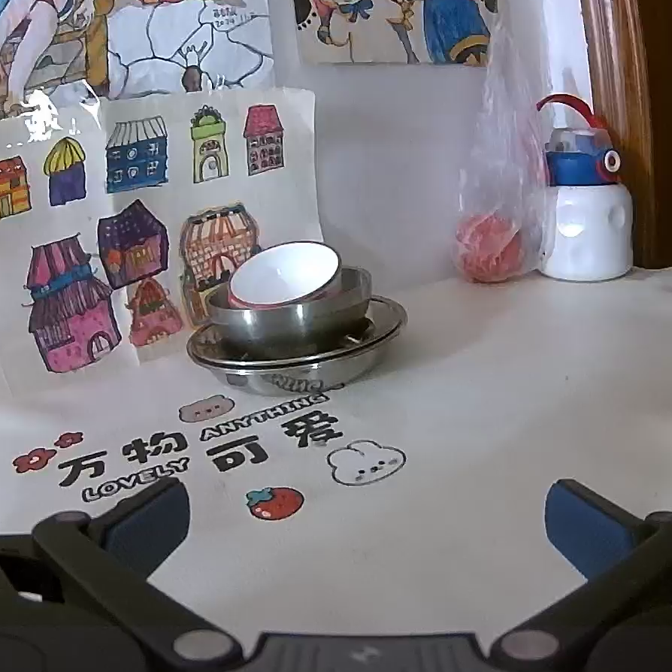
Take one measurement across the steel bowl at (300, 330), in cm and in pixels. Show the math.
True size ~ 10.7 cm
Edge pixels: (217, 328), (369, 306)
Apparent size = sqrt((369 - 217)**2 + (328 - 306)**2) = 154 px
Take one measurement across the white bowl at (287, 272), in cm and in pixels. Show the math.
True size ~ 8.5 cm
Edge pixels: (230, 286), (339, 261)
Apparent size = sqrt((339 - 230)**2 + (286 - 261)**2) = 112 px
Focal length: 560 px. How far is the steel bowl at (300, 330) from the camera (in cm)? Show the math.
Depth = focal length * true size / apparent size = 560 * 10.7 / 154 = 38.9 cm
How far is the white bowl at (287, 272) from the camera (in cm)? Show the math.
Depth = focal length * true size / apparent size = 560 * 8.5 / 112 = 42.5 cm
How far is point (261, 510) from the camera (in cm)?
25.7
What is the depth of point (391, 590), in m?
0.201
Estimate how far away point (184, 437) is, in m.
0.332
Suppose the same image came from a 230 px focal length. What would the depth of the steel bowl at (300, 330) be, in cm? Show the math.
Depth = focal length * true size / apparent size = 230 * 10.7 / 154 = 16.0 cm
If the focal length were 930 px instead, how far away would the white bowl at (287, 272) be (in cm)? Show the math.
Depth = focal length * true size / apparent size = 930 * 8.5 / 112 = 70.6 cm
